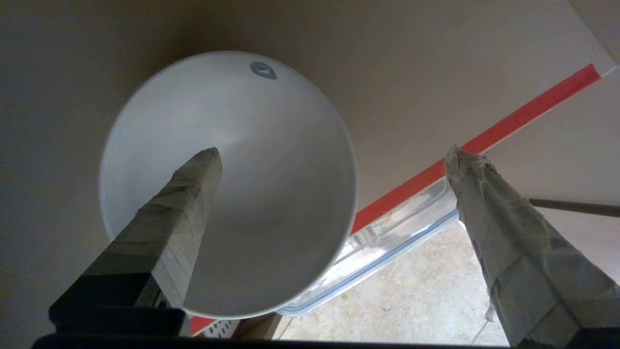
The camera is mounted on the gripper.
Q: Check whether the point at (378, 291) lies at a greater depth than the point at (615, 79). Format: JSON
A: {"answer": true}
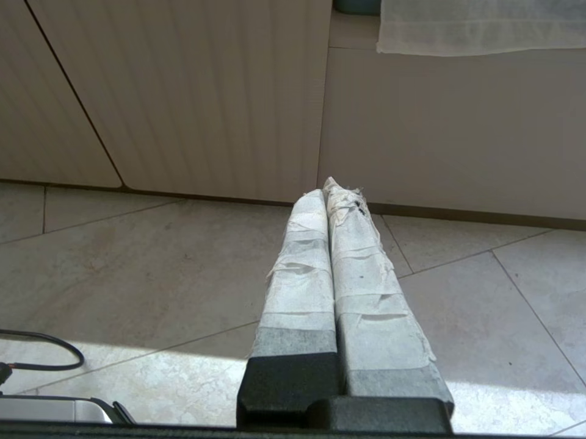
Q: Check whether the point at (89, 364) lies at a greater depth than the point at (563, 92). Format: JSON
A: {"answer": true}
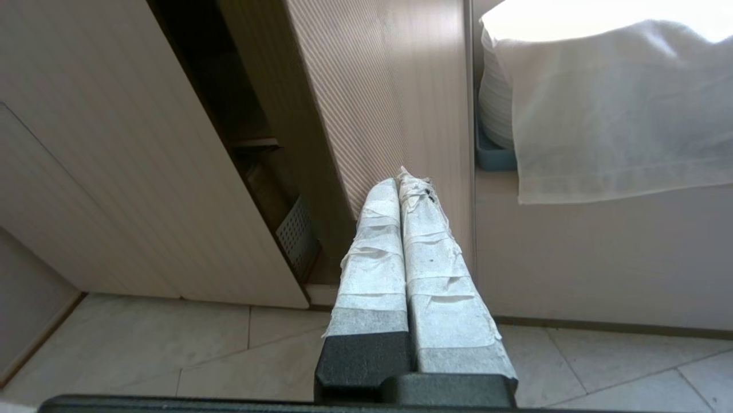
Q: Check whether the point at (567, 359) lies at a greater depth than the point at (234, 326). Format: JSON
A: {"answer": false}
